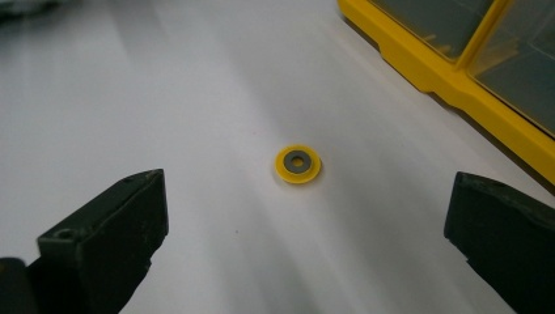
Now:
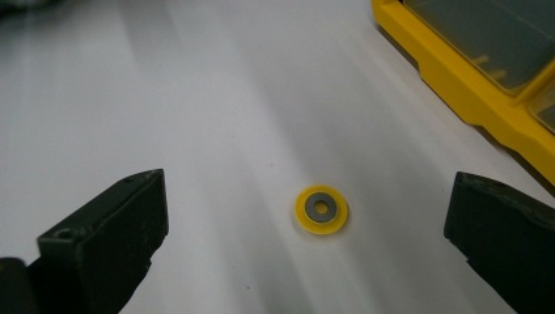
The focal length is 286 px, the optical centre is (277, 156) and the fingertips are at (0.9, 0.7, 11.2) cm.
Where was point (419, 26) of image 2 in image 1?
[378, 14]
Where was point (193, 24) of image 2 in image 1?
[177, 21]
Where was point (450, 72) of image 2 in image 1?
[405, 49]
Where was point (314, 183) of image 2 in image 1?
[291, 143]
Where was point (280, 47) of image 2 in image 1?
[258, 39]
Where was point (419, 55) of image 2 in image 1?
[380, 38]
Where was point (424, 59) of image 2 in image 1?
[384, 41]
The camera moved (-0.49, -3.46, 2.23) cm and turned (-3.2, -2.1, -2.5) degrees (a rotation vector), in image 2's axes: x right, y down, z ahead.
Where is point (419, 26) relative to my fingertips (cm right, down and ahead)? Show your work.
In image 1: (378, 14)
Lens distortion: small
With the camera's turn undone = (378, 14) rotated by (3.2, 2.1, 2.5) degrees = (400, -4)
Disparity in y = -4 − 26 = -30 px
Pixels from centre = -4 − 156 = -160 px
Depth = (focal length × move down − pixels from centre × move ahead) / disparity = (286 × (-3.46) − (-160) × 2.23) / (-30) = (-989.56 − (-356.8)) / (-30) = -632.76 / (-30) = 21.1 cm
Right of the camera ≈ 10.6 cm
Down from the camera ≈ -9.7 cm
Offset = (right, down, depth) − fingertips = (10.6, -9.7, 21.1) − (0.9, 0.7, 11.2) = (9.7, -10.4, 9.9) cm
Would closing now pinch that exact spot? no
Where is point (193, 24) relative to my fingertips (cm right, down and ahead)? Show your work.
In image 1: (177, 21)
Lens distortion: small
With the camera's turn undone = (177, 21) rotated by (3.2, 2.1, 2.5) degrees = (192, -1)
Disparity in y = -1 − 24 = -25 px
Pixels from centre = -1 − 156 = -157 px
Depth = (focal length × move down − pixels from centre × move ahead) / disparity = (286 × (-3.46) − (-157) × 2.23) / (-25) = (-989.56 − (-350.11)) / (-25) = -639.45 / (-25) = 25.6 cm
Right of the camera ≈ -7.6 cm
Down from the camera ≈ -12.0 cm
Offset = (right, down, depth) − fingertips = (-7.6, -12.0, 25.6) − (0.9, 0.7, 11.2) = (-8.5, -12.7, 14.4) cm
Would closing now pinch that exact spot? no
